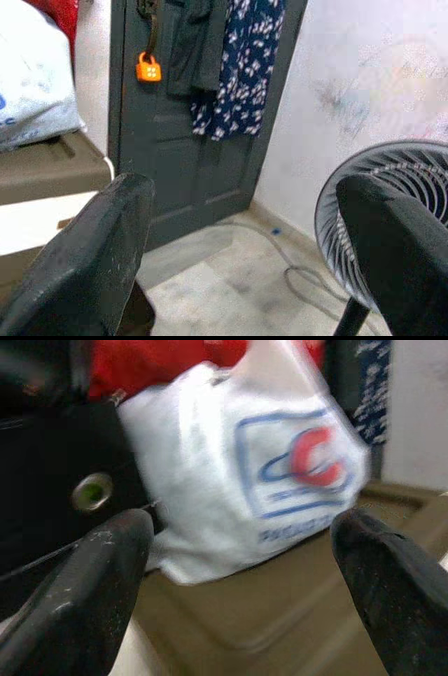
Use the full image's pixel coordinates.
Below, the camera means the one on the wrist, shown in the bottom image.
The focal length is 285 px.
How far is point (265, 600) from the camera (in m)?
0.263
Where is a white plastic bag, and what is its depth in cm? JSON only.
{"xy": [272, 466], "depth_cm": 27.6}
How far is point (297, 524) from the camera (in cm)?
29.3
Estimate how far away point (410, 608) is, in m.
0.061
